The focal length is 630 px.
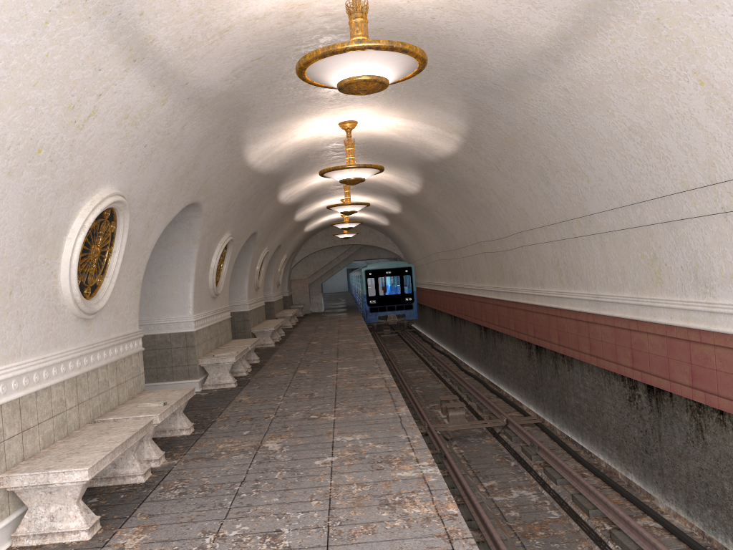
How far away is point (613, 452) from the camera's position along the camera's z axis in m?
7.99

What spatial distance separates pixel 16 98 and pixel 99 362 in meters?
3.13

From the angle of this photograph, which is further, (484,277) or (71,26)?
(484,277)

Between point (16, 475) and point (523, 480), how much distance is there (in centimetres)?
606

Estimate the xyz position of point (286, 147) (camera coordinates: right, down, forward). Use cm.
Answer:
(-128, -204, 1017)

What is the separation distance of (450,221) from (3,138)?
467 inches

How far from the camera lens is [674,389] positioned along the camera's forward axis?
618 centimetres

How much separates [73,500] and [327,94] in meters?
5.51

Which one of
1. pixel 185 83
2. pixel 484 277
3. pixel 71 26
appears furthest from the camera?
pixel 484 277

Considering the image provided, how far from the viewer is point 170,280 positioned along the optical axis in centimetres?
1021

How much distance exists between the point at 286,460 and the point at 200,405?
3472 mm

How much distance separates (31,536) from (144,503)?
2.83 feet

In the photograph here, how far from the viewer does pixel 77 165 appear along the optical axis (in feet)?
16.4

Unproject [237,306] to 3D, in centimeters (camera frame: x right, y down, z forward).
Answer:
(-331, 81, 1624)

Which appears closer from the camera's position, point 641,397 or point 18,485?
point 18,485

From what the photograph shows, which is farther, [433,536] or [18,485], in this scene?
[18,485]

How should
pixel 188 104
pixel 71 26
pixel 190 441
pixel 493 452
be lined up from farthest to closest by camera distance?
pixel 493 452 > pixel 190 441 > pixel 188 104 > pixel 71 26

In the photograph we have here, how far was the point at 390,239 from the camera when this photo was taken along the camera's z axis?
1140 inches

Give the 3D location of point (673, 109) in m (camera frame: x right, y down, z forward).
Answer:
(2.38, -1.28, 4.91)

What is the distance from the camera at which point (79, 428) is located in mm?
5661

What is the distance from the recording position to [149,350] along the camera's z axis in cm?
1023

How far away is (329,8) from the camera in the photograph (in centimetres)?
550

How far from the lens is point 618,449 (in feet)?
25.7
